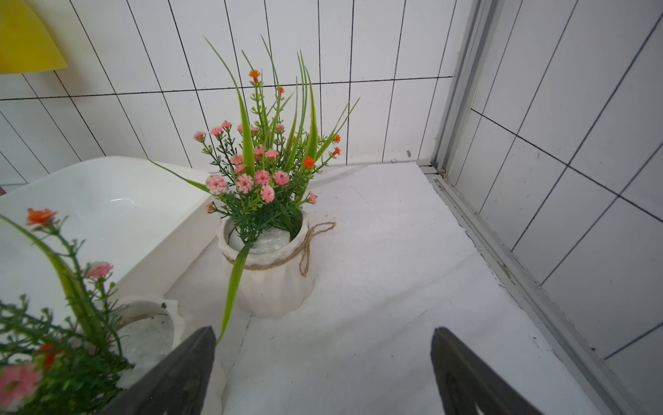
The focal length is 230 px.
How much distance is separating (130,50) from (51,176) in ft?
0.673

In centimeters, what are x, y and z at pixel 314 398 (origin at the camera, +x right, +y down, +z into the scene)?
(-0.6, 13.8, 18.0)

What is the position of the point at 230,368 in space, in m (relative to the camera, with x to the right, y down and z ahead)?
(-0.078, 0.127, 0.197)

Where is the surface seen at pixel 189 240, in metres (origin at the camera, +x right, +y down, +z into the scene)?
(-0.145, 0.033, 0.253)

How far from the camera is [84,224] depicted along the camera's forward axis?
0.340 m

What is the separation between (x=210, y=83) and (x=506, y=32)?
0.455 metres

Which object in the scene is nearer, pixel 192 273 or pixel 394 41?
pixel 192 273

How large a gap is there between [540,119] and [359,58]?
26.2cm

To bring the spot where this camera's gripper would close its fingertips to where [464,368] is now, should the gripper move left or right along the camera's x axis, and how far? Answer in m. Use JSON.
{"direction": "right", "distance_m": 0.046}

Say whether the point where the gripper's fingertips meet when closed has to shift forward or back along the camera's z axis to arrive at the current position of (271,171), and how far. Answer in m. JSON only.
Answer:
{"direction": "forward", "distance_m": 0.085}

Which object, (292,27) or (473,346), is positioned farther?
(292,27)

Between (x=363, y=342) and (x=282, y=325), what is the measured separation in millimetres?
77

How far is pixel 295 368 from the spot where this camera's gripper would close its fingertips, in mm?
129

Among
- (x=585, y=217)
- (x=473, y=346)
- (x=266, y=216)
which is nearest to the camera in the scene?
(x=266, y=216)

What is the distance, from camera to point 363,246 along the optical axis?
11.78 inches

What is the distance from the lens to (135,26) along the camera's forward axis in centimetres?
34.2

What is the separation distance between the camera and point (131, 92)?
0.391m

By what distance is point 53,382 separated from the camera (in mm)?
95

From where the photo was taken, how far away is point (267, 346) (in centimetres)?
21.0

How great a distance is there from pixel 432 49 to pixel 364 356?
0.433 meters

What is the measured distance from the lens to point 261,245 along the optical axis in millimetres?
199

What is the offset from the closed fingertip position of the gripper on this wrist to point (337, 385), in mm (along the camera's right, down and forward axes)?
(11, 82, 91)

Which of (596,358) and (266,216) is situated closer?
(266,216)

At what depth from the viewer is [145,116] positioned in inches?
16.29

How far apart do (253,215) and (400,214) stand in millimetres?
237

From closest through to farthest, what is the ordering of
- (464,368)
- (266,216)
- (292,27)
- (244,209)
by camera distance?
(464,368)
(244,209)
(266,216)
(292,27)

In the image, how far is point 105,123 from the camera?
0.415m
